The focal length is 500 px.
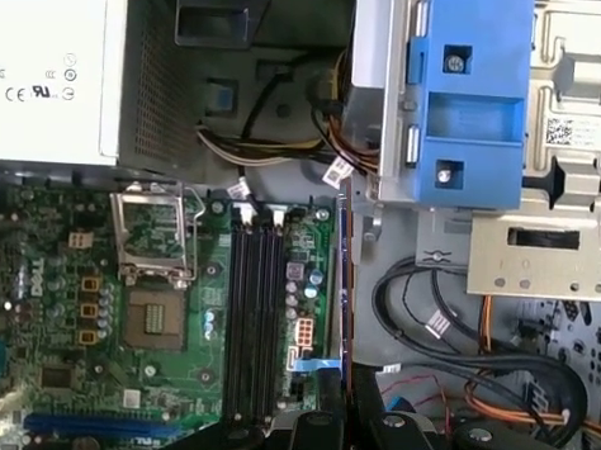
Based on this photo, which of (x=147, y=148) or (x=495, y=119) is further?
(x=147, y=148)

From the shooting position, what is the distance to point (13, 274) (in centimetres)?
35.1

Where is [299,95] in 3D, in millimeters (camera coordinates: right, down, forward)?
(0, -90, 351)

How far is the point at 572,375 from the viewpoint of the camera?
28.0 cm

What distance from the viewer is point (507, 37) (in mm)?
185

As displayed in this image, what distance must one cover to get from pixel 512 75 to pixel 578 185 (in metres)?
0.049

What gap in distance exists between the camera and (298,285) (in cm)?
34.3

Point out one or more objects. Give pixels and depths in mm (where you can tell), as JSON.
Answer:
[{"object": "ram", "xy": [344, 301]}, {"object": "blue bracket", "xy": [468, 99], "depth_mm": 189}]

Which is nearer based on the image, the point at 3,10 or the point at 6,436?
the point at 3,10

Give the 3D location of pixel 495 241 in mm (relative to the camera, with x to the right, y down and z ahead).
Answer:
(77, 7, 196)

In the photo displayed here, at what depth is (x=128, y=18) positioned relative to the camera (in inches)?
8.03

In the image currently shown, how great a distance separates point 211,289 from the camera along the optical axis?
34.6 centimetres

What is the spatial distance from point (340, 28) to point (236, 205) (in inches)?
5.20

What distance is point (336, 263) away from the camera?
0.345m

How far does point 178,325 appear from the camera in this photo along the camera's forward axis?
1.137 ft

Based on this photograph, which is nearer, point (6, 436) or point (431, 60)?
point (431, 60)

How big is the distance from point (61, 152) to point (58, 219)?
163 mm

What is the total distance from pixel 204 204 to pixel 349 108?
0.467 ft
